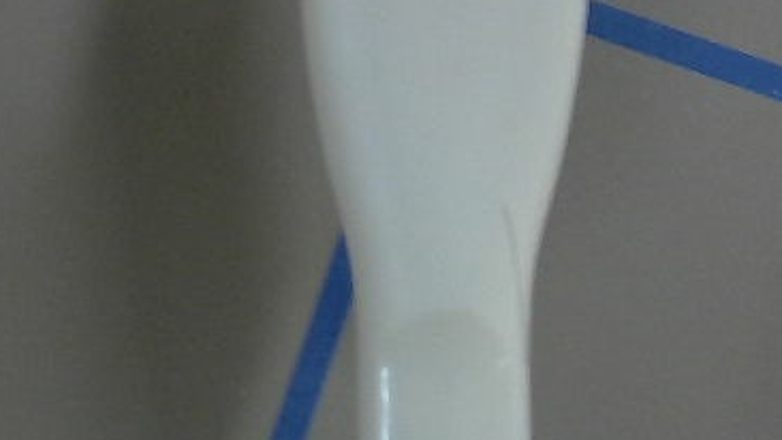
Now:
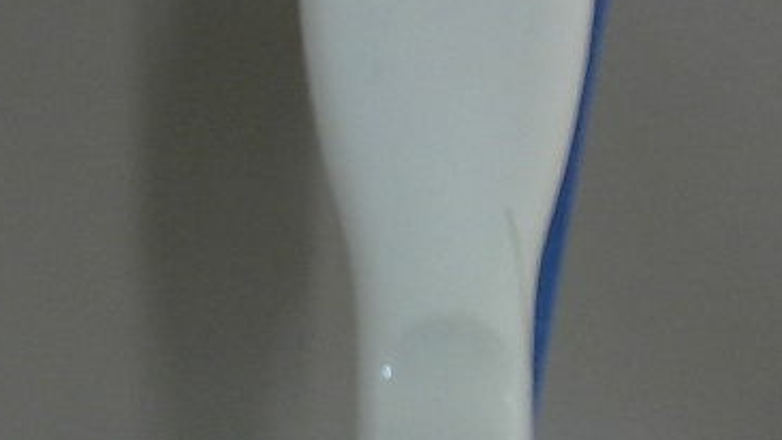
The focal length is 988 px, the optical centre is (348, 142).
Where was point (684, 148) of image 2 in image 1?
out of view
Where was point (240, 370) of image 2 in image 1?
out of view
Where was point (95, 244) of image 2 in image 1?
out of view
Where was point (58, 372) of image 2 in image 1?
out of view
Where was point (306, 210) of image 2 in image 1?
out of view
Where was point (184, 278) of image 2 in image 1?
out of view
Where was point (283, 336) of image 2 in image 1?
out of view
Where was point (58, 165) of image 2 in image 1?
out of view
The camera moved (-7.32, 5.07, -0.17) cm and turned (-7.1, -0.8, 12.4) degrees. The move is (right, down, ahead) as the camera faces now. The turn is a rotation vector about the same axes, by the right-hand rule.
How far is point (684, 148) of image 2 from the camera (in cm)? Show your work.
Same point in image 1: out of view, so can't triangulate
Estimated depth ≈ 31.0 cm
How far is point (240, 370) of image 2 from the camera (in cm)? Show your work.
Same point in image 1: out of view, so can't triangulate
Estimated depth ≈ 31.7 cm
